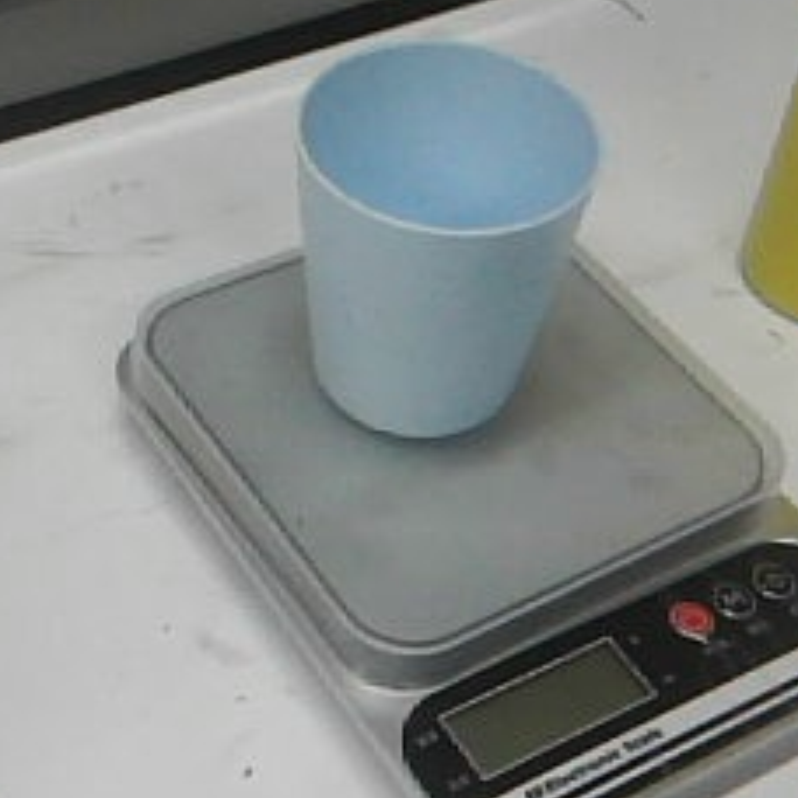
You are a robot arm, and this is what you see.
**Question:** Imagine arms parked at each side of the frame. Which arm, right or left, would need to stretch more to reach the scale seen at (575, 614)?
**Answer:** left

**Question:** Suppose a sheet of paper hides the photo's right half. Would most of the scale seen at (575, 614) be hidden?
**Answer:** yes

